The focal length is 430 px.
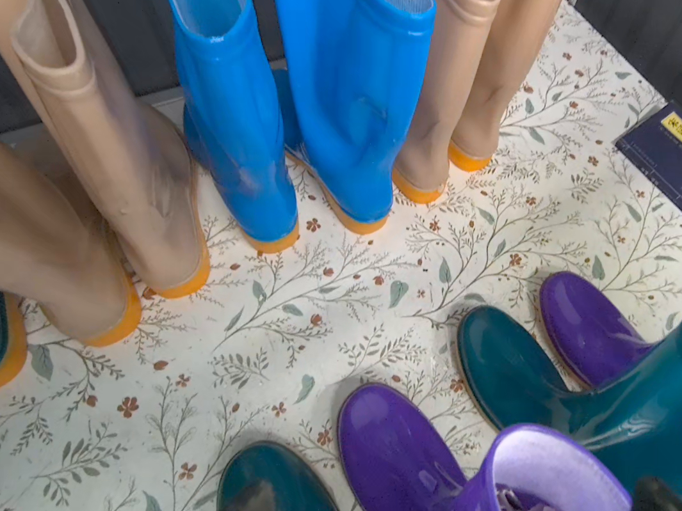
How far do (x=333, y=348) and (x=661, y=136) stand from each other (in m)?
0.55

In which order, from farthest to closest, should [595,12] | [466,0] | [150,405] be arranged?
[595,12] → [150,405] → [466,0]

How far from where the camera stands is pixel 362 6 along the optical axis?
297mm

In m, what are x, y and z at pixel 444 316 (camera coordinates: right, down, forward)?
(0.114, 0.063, 0.461)

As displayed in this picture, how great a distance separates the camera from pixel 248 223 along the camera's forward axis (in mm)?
465

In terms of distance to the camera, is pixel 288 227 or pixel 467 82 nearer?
pixel 467 82

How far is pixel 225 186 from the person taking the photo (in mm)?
444

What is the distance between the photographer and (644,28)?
65.5cm

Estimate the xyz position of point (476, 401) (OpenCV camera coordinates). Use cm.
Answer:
(13.7, 13.9, 41.7)

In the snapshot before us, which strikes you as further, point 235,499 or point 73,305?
point 73,305

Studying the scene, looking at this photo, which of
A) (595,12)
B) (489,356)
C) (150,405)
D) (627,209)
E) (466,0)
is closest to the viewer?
(466,0)

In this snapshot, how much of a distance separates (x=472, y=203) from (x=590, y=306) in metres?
0.19

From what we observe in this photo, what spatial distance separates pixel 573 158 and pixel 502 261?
20.5cm

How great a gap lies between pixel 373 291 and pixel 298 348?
0.305 ft

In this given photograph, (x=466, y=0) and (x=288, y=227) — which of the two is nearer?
(x=466, y=0)

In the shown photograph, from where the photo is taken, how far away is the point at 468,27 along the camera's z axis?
305 mm

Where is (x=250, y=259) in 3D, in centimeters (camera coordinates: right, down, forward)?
(-9.1, 0.4, 50.5)

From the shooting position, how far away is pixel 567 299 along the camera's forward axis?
0.42m

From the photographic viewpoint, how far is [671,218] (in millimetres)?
501

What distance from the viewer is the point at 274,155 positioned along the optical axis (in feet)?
1.25

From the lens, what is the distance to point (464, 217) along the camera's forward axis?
51.7 cm

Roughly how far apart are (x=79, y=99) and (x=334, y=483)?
0.32 metres

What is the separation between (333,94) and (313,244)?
0.553 ft
